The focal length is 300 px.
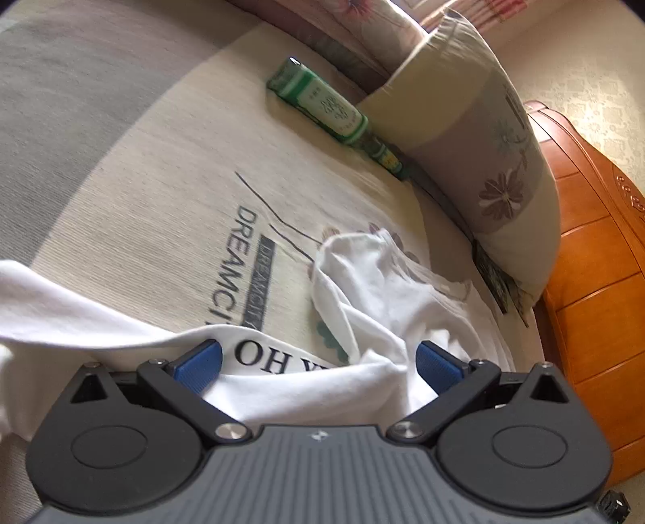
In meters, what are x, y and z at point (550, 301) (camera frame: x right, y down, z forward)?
(0.787, 0.100, 0.800)

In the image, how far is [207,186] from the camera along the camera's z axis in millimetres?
189

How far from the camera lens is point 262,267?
0.195 m

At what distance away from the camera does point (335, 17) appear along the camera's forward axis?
42.6cm

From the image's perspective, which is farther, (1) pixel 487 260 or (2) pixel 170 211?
(1) pixel 487 260

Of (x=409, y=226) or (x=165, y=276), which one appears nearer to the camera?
(x=165, y=276)

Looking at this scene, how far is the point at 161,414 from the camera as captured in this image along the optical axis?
60mm

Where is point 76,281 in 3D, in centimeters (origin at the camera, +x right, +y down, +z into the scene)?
(-11.5, 0.4, 10.8)

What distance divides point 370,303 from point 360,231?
9.3 centimetres

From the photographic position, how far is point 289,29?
466 mm

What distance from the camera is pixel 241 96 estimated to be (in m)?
0.263

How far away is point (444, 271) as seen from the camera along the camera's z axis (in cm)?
39.6

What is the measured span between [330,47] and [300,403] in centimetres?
64.7

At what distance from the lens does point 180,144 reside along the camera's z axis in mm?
186

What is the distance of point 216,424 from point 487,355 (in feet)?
1.296

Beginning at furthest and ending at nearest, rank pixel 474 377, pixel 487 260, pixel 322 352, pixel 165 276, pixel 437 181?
pixel 487 260
pixel 437 181
pixel 322 352
pixel 165 276
pixel 474 377

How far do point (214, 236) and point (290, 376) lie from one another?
0.097 meters

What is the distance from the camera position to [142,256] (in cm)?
13.9

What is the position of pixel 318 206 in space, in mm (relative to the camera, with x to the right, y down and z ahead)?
(-1, -60, 268)

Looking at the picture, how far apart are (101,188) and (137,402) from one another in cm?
12.3

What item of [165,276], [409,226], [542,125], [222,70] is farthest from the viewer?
[542,125]

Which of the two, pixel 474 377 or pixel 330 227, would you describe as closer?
pixel 474 377

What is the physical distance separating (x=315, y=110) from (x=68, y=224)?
298 millimetres
